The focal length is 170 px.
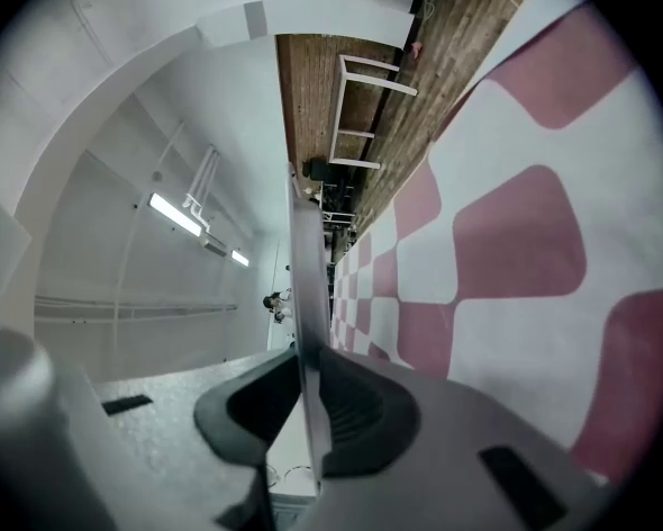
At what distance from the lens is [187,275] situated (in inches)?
113.36

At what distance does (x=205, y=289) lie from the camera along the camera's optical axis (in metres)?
3.575

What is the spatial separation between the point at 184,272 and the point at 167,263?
1.791ft

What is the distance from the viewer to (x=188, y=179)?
230.4 cm

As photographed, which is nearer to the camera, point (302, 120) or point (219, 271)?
point (302, 120)

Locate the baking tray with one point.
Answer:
[305,320]

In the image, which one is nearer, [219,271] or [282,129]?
[282,129]

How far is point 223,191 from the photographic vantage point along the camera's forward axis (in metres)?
3.490

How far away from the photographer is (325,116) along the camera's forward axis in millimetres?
2114

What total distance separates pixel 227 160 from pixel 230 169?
261 mm

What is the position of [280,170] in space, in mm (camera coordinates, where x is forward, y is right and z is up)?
(3139, -1017, 1969)

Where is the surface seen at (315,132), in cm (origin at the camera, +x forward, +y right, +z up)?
(239.5, -22.1, 220.7)

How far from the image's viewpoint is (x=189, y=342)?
2962 millimetres

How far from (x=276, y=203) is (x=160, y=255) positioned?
304.4cm

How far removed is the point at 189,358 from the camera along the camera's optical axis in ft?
9.475

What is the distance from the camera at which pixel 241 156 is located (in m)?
2.643

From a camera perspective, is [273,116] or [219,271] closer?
[273,116]

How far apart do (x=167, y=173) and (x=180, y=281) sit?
81.82 inches
